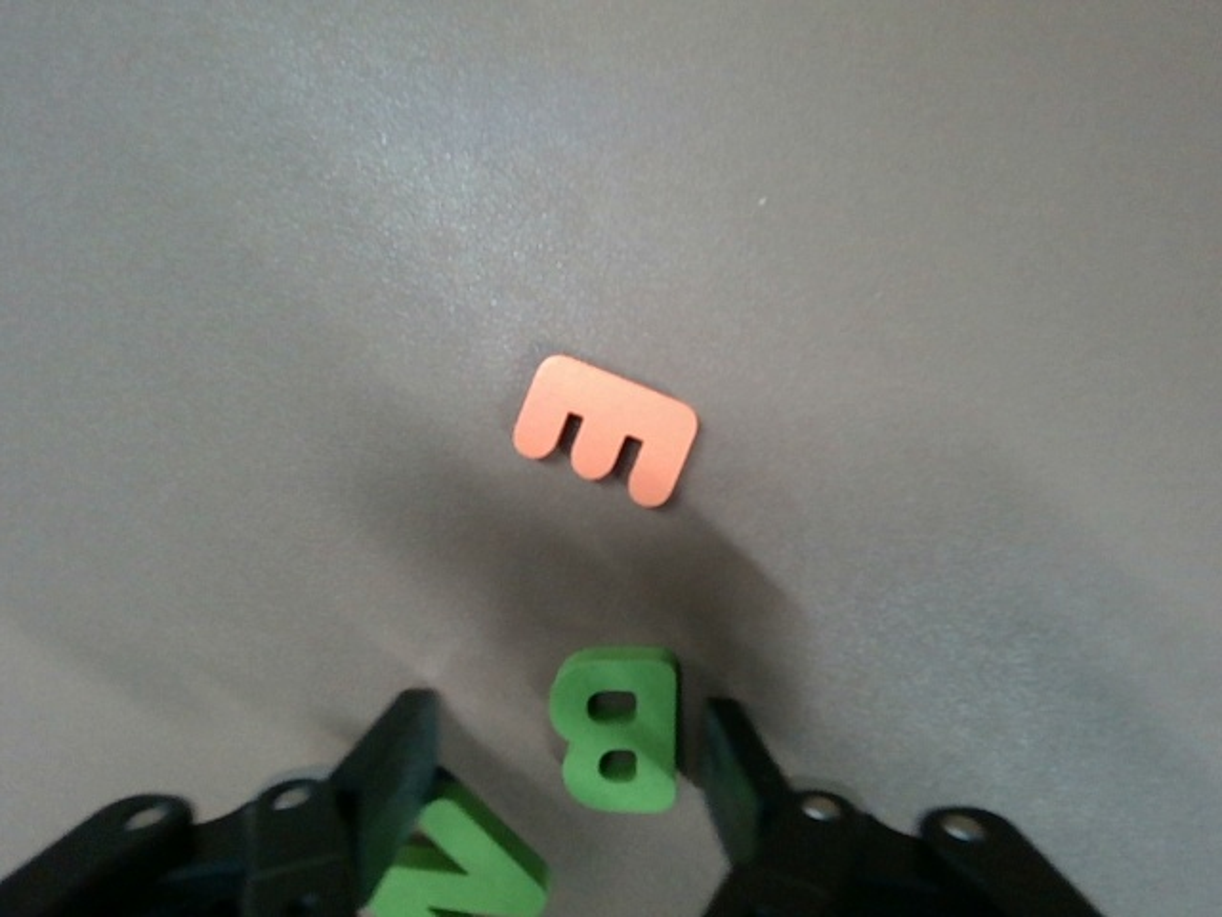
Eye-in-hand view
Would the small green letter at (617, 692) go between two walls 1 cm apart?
Nope.

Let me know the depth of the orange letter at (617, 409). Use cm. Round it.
Roughly 14 cm.

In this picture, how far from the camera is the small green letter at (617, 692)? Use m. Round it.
The camera is 0.15 m from the small green letter at (617, 692).

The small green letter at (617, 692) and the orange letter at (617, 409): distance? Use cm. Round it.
roughly 6 cm

